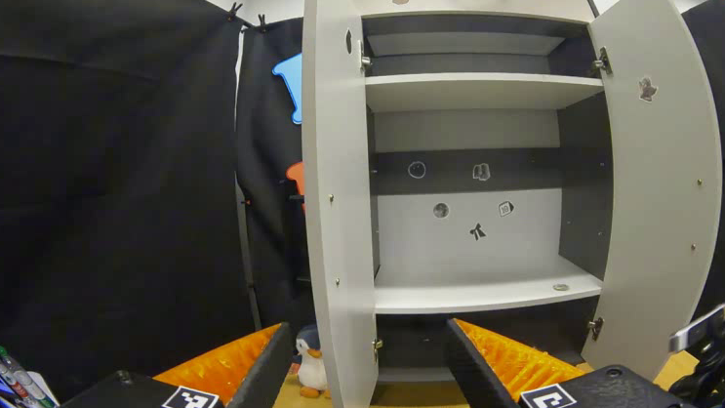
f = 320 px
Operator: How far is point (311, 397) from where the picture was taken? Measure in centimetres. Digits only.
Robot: 65.8
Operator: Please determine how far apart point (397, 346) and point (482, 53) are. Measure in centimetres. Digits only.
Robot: 81.5
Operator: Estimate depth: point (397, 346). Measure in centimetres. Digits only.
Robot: 63.5
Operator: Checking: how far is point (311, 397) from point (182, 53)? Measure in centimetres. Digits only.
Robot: 115.3
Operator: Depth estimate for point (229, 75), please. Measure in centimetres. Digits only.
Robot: 93.9
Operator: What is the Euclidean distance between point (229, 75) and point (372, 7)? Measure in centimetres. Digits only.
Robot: 69.2
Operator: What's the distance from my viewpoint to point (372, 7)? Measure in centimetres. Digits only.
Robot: 45.6
